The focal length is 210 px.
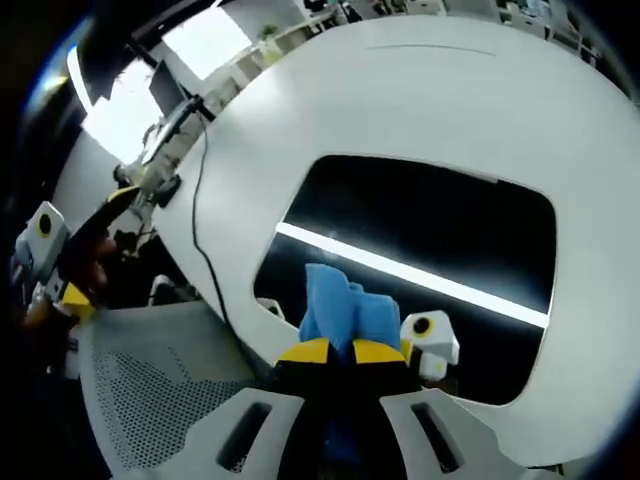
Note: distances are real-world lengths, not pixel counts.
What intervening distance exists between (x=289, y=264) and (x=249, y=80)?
16.101 feet

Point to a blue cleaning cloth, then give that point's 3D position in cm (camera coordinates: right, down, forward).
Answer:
(340, 308), at (0.5, 3.5, 11.5)

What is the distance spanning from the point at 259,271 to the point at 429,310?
0.466 feet

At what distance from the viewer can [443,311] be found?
11.1 cm

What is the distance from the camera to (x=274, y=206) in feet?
0.689

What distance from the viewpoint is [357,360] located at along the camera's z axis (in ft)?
0.265

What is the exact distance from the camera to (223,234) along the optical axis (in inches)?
9.18

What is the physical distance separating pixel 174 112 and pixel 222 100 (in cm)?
444.1

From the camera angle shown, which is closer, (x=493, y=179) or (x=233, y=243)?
(x=493, y=179)

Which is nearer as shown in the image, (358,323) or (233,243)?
(358,323)

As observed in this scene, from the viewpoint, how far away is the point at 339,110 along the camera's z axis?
0.775 ft

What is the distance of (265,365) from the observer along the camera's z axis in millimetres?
149

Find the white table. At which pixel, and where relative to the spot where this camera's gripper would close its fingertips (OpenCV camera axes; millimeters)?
(430, 100), offset (104, -224, 56)

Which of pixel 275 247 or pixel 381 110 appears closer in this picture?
pixel 275 247

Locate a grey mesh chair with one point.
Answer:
(150, 400)

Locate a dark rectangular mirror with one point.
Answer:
(420, 240)

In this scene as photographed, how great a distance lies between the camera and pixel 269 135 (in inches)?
11.13

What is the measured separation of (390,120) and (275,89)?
0.361m

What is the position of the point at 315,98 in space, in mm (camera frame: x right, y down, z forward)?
(-26, -235, 279)

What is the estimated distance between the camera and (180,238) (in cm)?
29.2

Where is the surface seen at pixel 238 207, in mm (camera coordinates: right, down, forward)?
(-114, -46, 239)
